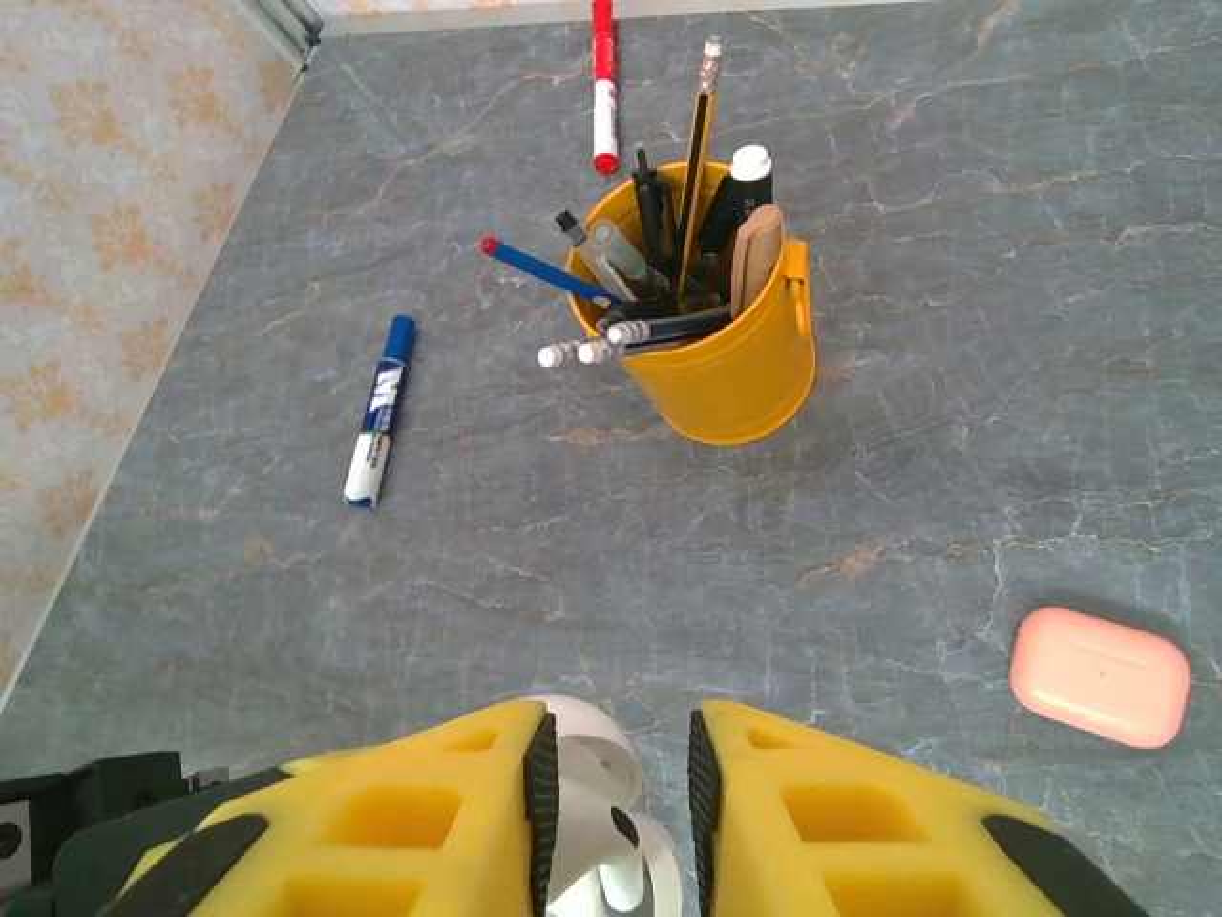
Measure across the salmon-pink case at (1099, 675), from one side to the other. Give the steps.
Actual span ≈ 4.4 cm
Edge pixels: (1084, 730), (1115, 623)
Span in the image = √((1115 − 1084)² + (730 − 623)²) = 111 px
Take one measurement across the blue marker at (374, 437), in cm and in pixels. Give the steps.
Actual span ≈ 12.7 cm
Edge pixels: (357, 505), (406, 318)
Span in the image = √((406 − 357)² + (505 − 318)²) = 193 px
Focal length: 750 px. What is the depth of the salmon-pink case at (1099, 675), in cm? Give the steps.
Depth = focal length × actual span / span in the image = 750 × 4.4 / 111 = 29.7 cm
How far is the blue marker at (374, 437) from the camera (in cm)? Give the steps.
Depth = focal length × actual span / span in the image = 750 × 12.7 / 193 = 49.4 cm
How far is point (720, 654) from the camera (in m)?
0.37
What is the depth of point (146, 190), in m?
0.62
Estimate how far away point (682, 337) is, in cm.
29.6
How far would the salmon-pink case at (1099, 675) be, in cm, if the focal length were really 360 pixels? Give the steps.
Depth = focal length × actual span / span in the image = 360 × 4.4 / 111 = 14.3 cm
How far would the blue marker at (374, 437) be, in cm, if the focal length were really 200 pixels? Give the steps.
Depth = focal length × actual span / span in the image = 200 × 12.7 / 193 = 13.2 cm
